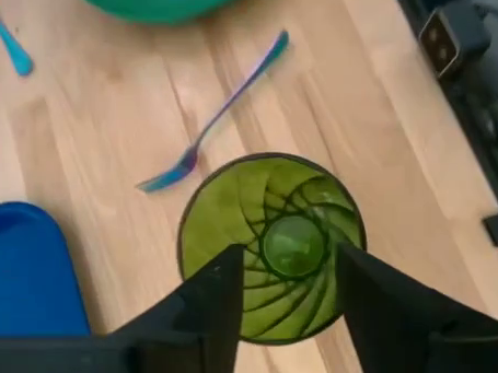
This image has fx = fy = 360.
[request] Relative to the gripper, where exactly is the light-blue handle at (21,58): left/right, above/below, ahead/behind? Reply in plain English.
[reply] About 11.2 in to the left, 2.7 in up and 13.1 in forward.
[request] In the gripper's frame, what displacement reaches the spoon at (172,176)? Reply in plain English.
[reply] In the end effector's own frame, reaching the spoon at (172,176) takes a move of 3.8 in to the left, 1.8 in down and 9.5 in forward.
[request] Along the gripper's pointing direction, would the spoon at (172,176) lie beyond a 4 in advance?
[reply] Yes
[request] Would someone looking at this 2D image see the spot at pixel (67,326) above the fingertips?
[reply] No.
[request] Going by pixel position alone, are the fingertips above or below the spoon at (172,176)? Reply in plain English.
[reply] In the camera image, the fingertips are below the spoon at (172,176).
